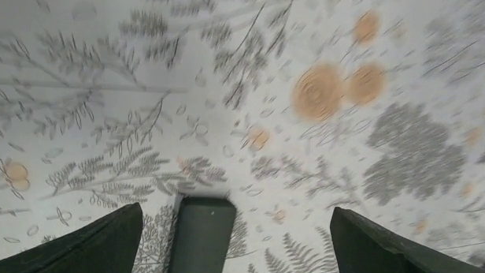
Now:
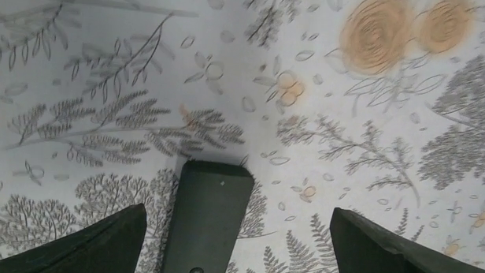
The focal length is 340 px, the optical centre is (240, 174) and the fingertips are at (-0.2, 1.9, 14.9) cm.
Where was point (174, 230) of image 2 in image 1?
[174, 255]
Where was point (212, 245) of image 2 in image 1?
[207, 265]
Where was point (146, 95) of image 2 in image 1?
[151, 150]
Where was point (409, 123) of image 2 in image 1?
[350, 156]
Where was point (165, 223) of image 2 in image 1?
[167, 250]
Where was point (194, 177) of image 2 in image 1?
[189, 210]
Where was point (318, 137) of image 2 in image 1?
[282, 172]
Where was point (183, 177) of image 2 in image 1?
[181, 211]
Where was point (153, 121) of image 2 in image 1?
[157, 169]
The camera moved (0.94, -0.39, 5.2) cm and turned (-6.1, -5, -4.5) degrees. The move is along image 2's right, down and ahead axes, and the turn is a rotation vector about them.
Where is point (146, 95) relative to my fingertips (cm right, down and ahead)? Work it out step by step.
Same point in image 1: (151, 150)
Lens distortion: small
Without the rotation = (151, 150) rotated by (6.1, 5, 4.5) degrees = (185, 108)
Disparity in x = 185 - 146 = 39 px
Pixels from centre = 185 - 240 = -55 px
Depth = (focal length * move right - pixels from centre * move ahead) / disparity = (340 * 0.94 - (-55) * 5.2) / 39 = (319.6 - (-286)) / 39 = 605.6 / 39 = 15.5 cm
Right of the camera = (x - centre x) * depth / focal length = (146 - 240) * 15.5 / 340 = -4.3 cm
Down from the camera = (y - centre y) * depth / focal length = (95 - 174) * 15.5 / 340 = -3.6 cm
Offset = (right, down, depth) - fingertips = (-4.3, -3.6, 15.5) - (-0.2, 1.9, 14.9) = (-4.1, -5.5, 0.6) cm
Between the fingers? no
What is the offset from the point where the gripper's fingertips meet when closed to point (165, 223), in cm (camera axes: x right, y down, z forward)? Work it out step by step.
Same point in image 1: (167, 250)
Lens distortion: small
Without the rotation = (167, 250) rotated by (6.1, 5, 4.5) degrees = (194, 207)
Disparity in x = 194 - 165 = 29 px
Pixels from centre = 194 - 240 = -46 px
Depth = (focal length * move right - pixels from centre * move ahead) / disparity = (340 * 0.94 - (-46) * 5.2) / 29 = (319.6 - (-239.2)) / 29 = 558.8 / 29 = 19.3 cm
Right of the camera = (x - centre x) * depth / focal length = (165 - 240) * 19.3 / 340 = -4.3 cm
Down from the camera = (y - centre y) * depth / focal length = (223 - 174) * 19.3 / 340 = 2.8 cm
Offset = (right, down, depth) - fingertips = (-4.3, 2.8, 19.3) - (-0.2, 1.9, 14.9) = (-4.1, 0.9, 4.4) cm
Between the fingers? no
